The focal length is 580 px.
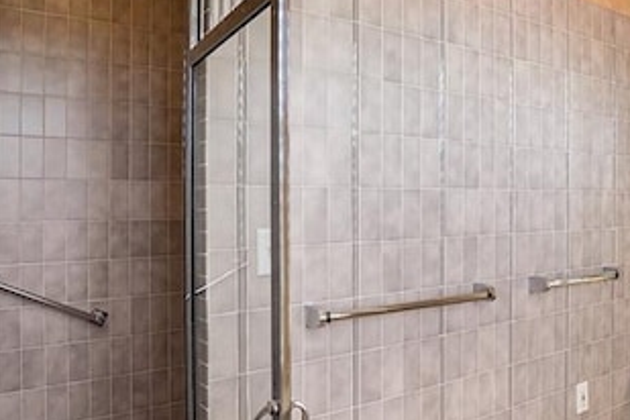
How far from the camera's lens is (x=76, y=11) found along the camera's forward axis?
2.60 meters

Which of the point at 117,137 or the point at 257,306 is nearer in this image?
the point at 257,306

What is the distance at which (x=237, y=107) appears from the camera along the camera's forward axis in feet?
5.05

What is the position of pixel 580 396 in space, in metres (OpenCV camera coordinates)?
(1.10, 0.78, 2.24)

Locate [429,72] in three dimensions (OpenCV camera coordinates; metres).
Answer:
(0.38, -0.45, 1.86)

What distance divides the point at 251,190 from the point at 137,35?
1489 mm

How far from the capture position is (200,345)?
165cm

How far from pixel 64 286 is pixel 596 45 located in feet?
7.86

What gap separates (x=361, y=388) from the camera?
1744 millimetres

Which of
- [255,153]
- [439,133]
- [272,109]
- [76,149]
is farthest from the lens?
[76,149]

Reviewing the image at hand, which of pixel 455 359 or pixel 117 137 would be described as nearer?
pixel 455 359

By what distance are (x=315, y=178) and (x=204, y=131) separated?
0.31 meters

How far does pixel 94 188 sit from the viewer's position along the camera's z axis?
8.54 ft

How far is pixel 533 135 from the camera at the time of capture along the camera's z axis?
82.6 inches

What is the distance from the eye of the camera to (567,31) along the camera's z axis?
221 cm

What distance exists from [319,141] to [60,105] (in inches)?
52.6

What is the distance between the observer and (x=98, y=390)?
262cm

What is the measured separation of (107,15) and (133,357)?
144 centimetres

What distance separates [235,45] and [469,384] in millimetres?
1321

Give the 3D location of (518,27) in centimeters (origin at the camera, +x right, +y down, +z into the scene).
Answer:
(76, -68, 207)

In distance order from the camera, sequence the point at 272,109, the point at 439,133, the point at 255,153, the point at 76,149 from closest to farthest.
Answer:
the point at 272,109
the point at 255,153
the point at 439,133
the point at 76,149

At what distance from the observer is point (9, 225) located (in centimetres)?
248

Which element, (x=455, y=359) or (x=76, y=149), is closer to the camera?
(x=455, y=359)
